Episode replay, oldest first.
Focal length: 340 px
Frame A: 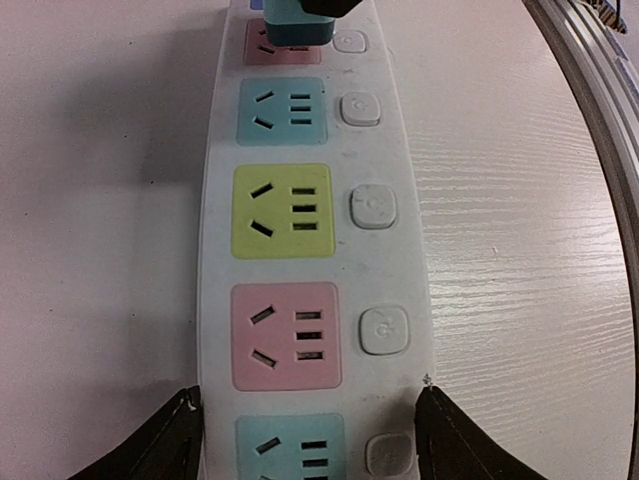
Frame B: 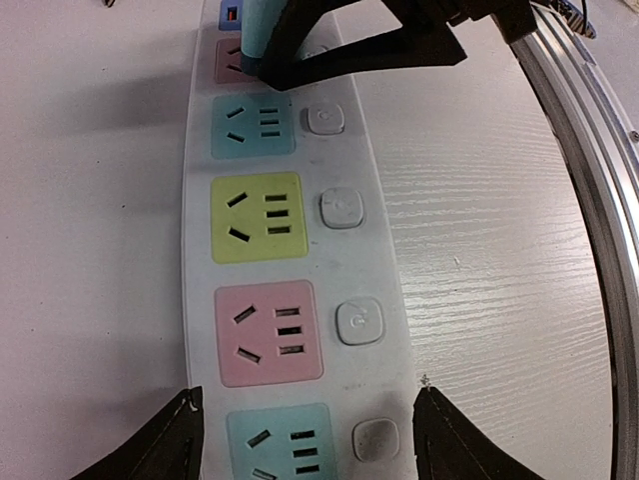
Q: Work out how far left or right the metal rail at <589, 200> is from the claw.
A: The off-center distance of the metal rail at <589, 200> from the gripper centerline is 7.6 in right.
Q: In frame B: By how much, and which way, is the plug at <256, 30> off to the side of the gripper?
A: The lateral move that lines the hand up with the plug at <256, 30> is 0.8 in left.
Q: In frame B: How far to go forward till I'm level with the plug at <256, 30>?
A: Only counting the approach direction, the plug at <256, 30> is forward of the fingertip plane by 3.3 in.
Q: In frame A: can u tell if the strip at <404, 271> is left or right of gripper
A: Measured against the claw, the strip at <404, 271> lies right.
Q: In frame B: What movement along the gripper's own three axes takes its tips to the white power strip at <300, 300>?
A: The move that takes the tool tip to the white power strip at <300, 300>, in its own frame, is 0.1 in left, 0.8 in up and 1.2 in forward.
